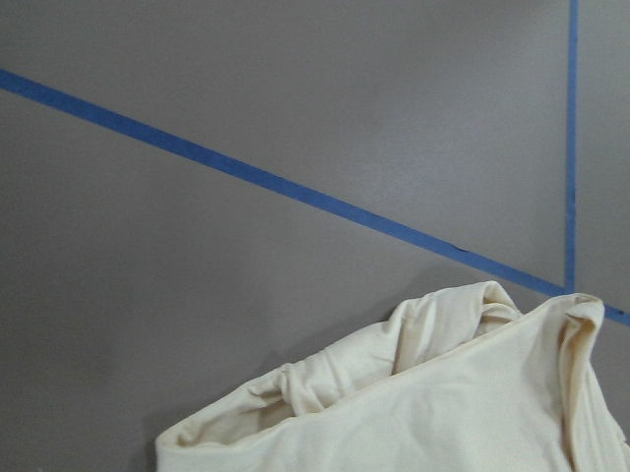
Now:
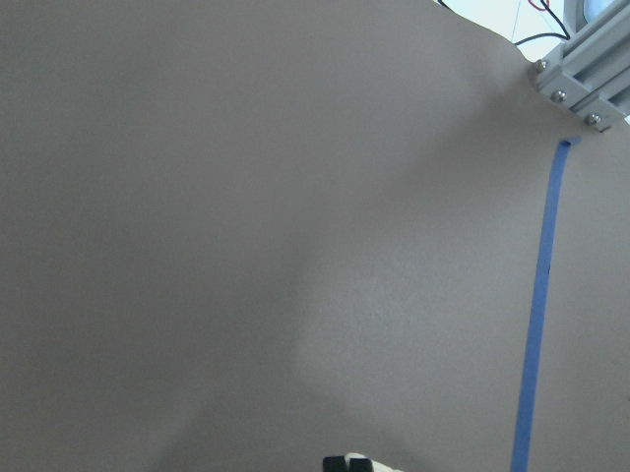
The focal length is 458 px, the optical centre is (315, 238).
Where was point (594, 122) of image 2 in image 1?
out of view
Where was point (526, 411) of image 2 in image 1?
[573, 121]
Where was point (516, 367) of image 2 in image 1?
[565, 95]
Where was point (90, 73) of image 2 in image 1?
out of view
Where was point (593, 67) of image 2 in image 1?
out of view
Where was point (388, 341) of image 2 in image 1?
[489, 74]
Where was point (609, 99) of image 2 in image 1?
out of view
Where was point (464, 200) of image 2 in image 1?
out of view
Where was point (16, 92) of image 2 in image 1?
out of view
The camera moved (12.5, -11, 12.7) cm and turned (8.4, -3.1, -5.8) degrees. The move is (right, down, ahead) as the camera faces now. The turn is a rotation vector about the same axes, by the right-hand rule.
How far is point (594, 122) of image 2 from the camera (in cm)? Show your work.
Match in image 1: out of view, so can't triangulate
Depth ≈ 33.9 cm
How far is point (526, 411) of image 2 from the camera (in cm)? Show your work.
Match in image 1: (573, 121)
Lens distortion: small
Without the rotation = (573, 121) rotated by (-8.4, 3.1, 5.8) degrees = (608, 216)
Shift in y = 216 − 411 = -195 px
Pixels from centre = 216 − 238 = -22 px
Depth = (focal length × move down − pixels from centre × move ahead) / shift = (458 × (-11) − (-22) × 12.7) / (-195) = (-5038 − (-279.4)) / (-195) = -4758.6 / (-195) = 24.4 cm
